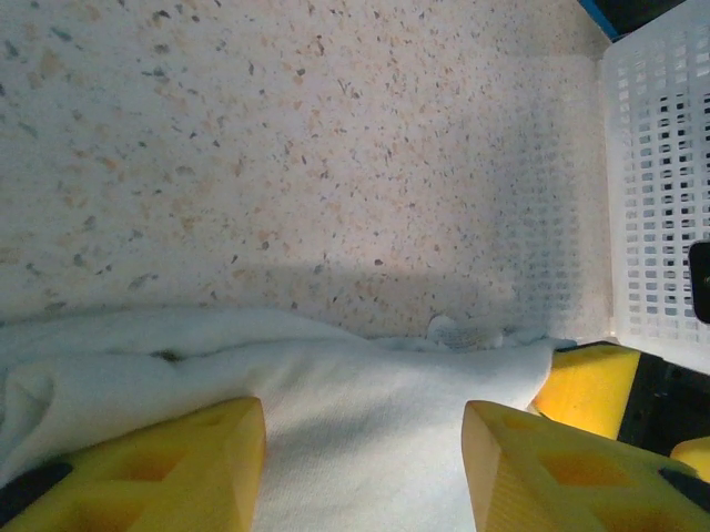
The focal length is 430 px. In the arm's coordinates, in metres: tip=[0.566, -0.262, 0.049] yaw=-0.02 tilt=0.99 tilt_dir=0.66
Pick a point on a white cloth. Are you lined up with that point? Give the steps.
White cloth: at (363, 418)
Going straight down, the gripper lands at: (298, 408)
Offset right in the picture: about 0.023 m
Offset up in the picture: about -0.008 m
Picture right, in the arm's axes = (cos(yaw), sin(yaw)) = (cos(-0.02), sin(-0.02)) = (1.000, -0.020)
Picture up, in the arm's axes = (-sin(yaw), cos(yaw)) = (0.020, 1.000)
Move = offset right * picture right + offset up * picture up = 0.023 * (1.000, -0.020) + (-0.008) * (0.020, 1.000) = (0.023, -0.008) m
New position = tip + move = (0.566, -0.262) + (0.023, -0.008) = (0.589, -0.270) m
Distance to move = sqrt(0.023^2 + (-0.008)^2) = 0.024 m
Lined up (within 0.02 m)? 0.024 >= 0.02, so no
